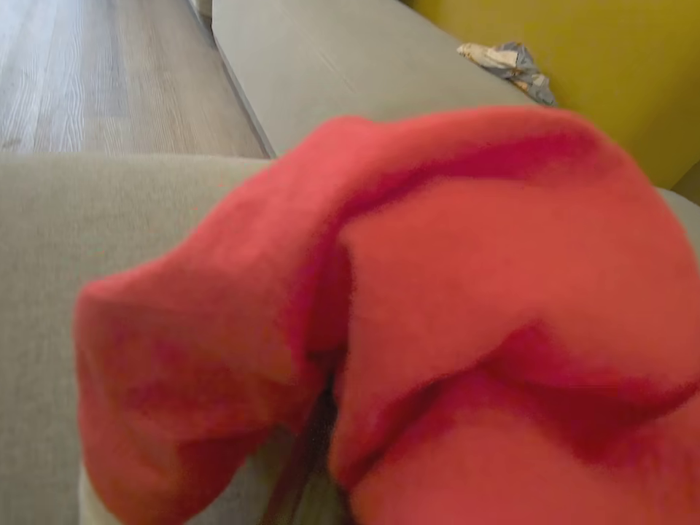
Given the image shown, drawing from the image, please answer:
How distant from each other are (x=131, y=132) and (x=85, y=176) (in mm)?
760

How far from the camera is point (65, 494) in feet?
0.41

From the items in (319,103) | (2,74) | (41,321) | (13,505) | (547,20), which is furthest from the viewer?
(2,74)

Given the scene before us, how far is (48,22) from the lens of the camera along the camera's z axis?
115.4 cm

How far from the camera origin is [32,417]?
0.14 m

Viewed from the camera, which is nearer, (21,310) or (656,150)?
(21,310)

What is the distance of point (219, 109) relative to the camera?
41.59 inches

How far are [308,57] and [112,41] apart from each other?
912 mm

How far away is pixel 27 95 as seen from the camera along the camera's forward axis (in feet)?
2.88

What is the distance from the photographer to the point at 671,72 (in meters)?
0.59

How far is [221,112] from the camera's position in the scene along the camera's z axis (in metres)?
1.05

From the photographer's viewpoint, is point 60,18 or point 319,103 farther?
point 60,18

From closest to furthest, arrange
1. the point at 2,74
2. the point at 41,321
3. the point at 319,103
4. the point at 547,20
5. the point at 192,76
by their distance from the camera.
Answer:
the point at 41,321, the point at 319,103, the point at 547,20, the point at 2,74, the point at 192,76

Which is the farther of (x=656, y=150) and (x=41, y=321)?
(x=656, y=150)

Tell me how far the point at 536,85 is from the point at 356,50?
394 mm

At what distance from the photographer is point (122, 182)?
0.25 meters

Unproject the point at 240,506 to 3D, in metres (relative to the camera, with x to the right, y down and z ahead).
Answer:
(-0.038, 0.084, 0.128)

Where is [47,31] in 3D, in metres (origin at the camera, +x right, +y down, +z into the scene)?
(-0.894, -0.683, 1.110)

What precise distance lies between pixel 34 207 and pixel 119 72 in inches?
42.30

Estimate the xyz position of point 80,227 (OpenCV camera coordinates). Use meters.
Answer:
(-0.148, -0.020, 0.212)

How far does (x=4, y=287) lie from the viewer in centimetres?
17.7

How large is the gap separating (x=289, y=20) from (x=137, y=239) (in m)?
0.69

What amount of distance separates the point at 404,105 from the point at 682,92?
0.55 m
